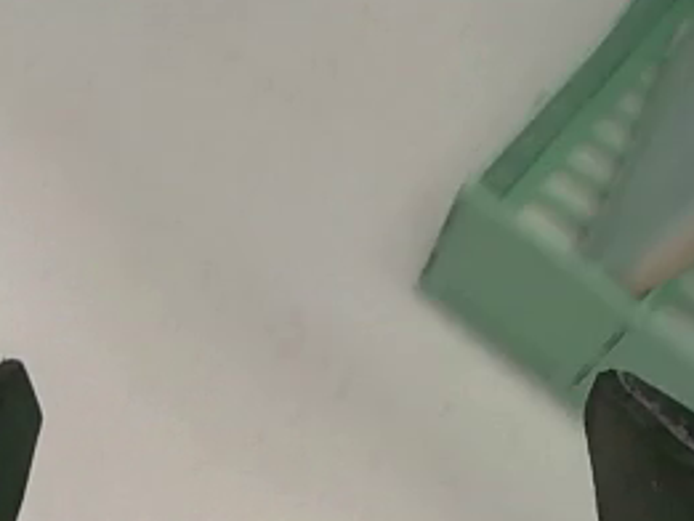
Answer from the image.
Depth estimate for the surface at (43,22), please. Answer in centimeters. Answer in JSON.
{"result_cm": 51.5}

How far is the surface at (503,224) from me, looking through this camera in centimeters? Answer in JSON.
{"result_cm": 40.1}

Find the distance between the surface at (171,378) and the camera. Answer in centimeters. Answer in JSON.
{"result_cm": 44.0}

